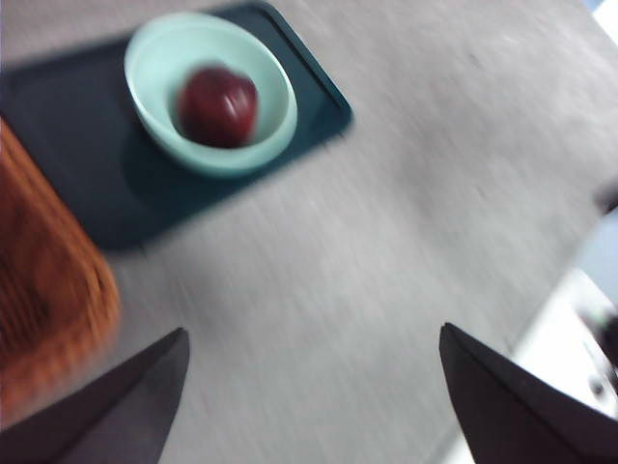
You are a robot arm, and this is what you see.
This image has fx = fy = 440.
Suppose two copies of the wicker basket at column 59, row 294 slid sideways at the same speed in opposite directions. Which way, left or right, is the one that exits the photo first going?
left
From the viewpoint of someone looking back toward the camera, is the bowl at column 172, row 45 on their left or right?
right
